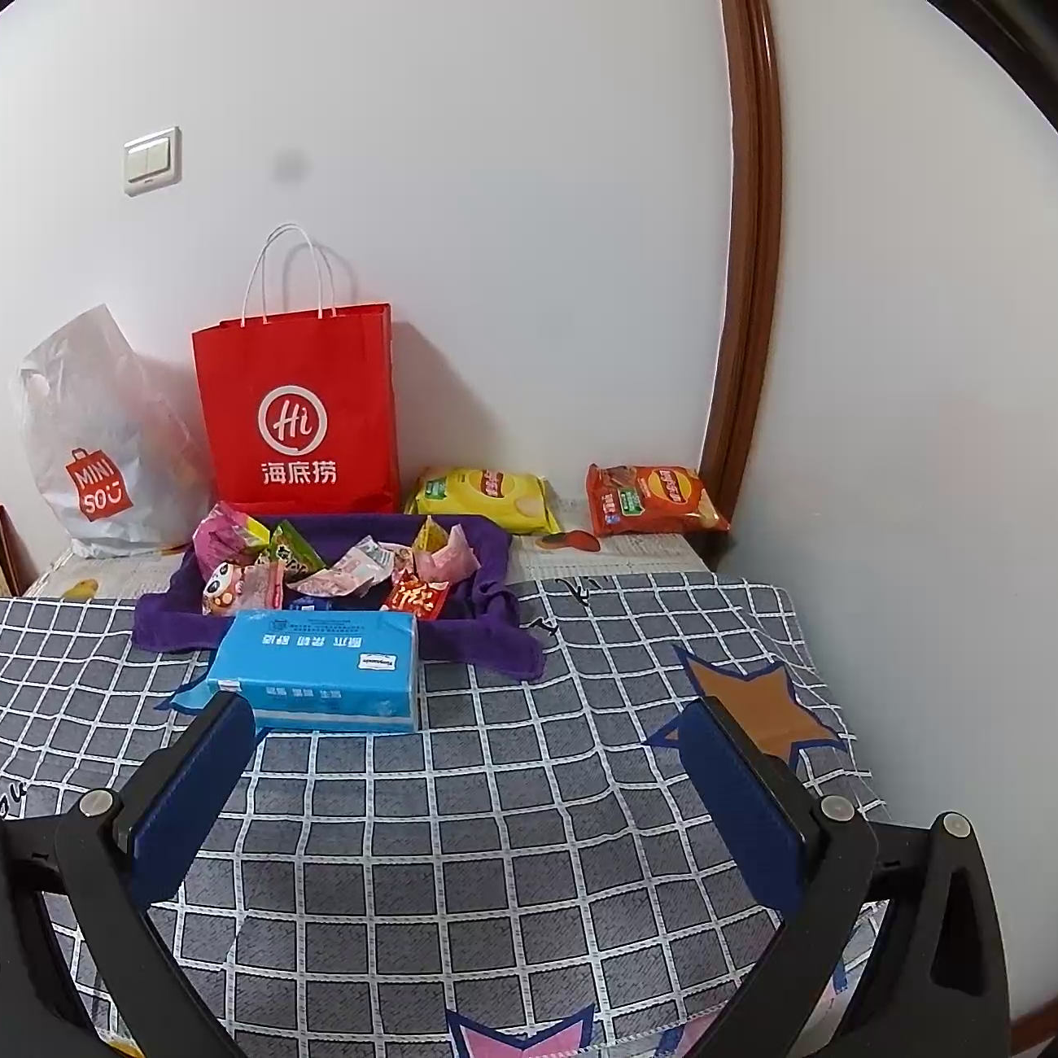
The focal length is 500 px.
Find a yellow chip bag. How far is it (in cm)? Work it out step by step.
Position in the image: (481, 496)
Opposite edges: (417, 482), (552, 510)
Span in pixels = √((552 − 417)² + (510 − 482)²) = 138 px
Real span ≈ 17.4 cm
Distance from the camera = focal length × real span / span in pixels = 500 × 17.4 / 138 = 63.0 cm
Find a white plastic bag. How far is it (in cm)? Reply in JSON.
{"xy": [91, 439], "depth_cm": 45.7}
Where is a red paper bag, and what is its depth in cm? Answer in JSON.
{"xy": [299, 411], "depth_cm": 52.4}
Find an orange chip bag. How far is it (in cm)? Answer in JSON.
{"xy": [653, 499], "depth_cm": 63.6}
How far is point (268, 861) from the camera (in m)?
0.249
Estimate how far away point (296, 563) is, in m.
0.495
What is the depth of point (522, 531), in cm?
61.4
